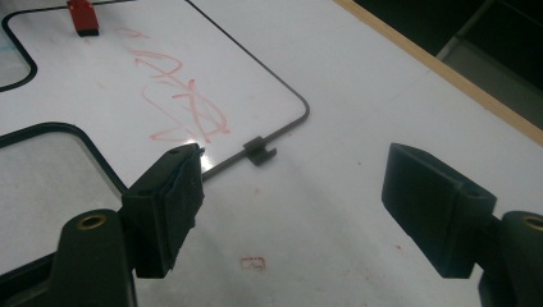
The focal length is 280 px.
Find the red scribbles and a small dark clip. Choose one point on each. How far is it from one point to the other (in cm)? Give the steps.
Red scribbles: pixel (182, 99), depth ~ 20.9 cm
Small dark clip: pixel (259, 152), depth ~ 19.7 cm
Difference across the image ~ 7.1 cm
Depth difference = 20.9 - 19.7 = 1.2 cm
Distance = sqrt(difference across the image**2 + depth difference**2) = sqrt(7.1**2 + 1.2**2) = 7.2 cm
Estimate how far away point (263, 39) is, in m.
0.296
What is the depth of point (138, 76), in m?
0.211
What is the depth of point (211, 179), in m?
0.177
